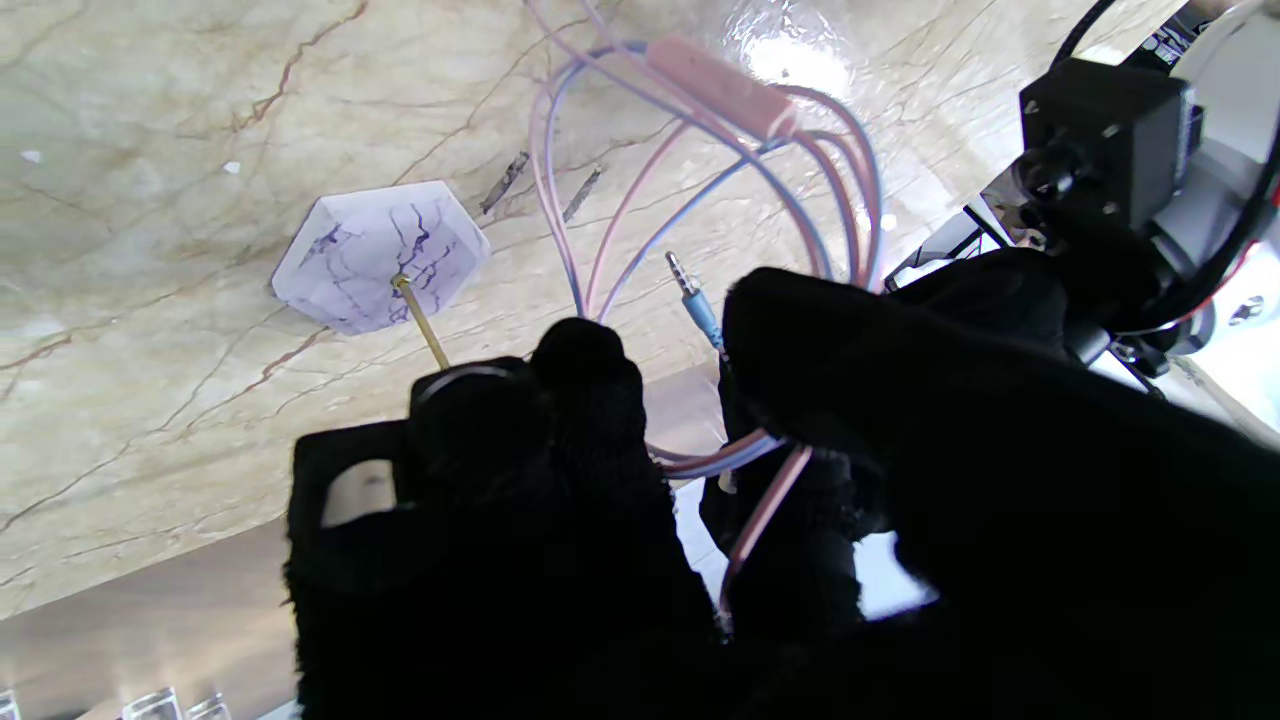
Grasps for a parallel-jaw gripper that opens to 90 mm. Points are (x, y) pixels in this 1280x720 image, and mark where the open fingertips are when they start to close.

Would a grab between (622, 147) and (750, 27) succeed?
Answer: Yes

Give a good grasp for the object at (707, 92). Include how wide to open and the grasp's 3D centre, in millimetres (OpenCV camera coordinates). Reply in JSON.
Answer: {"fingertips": [[640, 123], [725, 46]], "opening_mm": 31, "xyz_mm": [12, -80, 158]}

